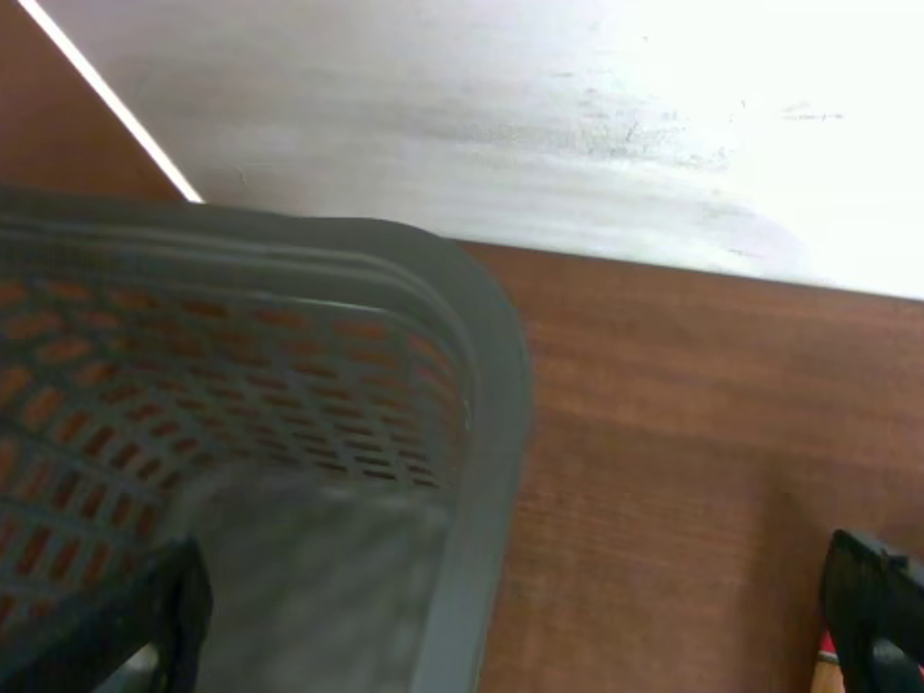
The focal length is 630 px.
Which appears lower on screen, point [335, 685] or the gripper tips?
point [335, 685]
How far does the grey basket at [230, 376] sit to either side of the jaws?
15.2 centimeters to the left
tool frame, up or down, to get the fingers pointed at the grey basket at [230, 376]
down
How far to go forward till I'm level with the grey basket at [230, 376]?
21.7 centimeters
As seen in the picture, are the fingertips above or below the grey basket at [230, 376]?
below
